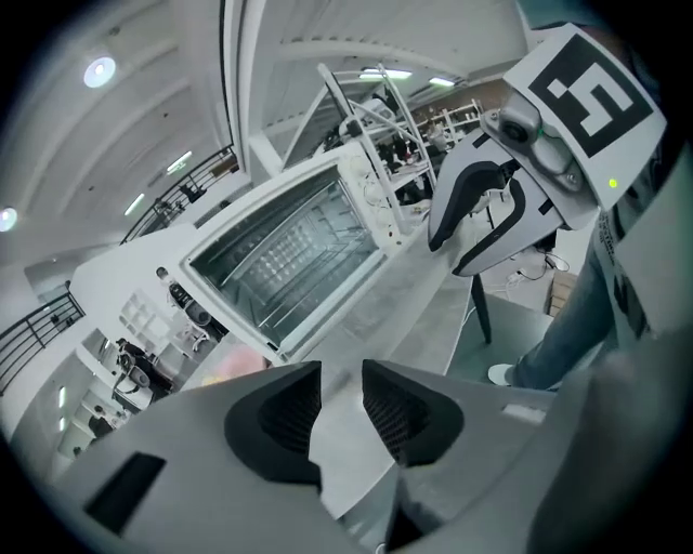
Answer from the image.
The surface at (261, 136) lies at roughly 2228 millimetres from the camera.
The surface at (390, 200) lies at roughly 1239 millimetres from the camera.
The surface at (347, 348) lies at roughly 260 millimetres from the camera.
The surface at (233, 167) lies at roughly 3815 millimetres from the camera.
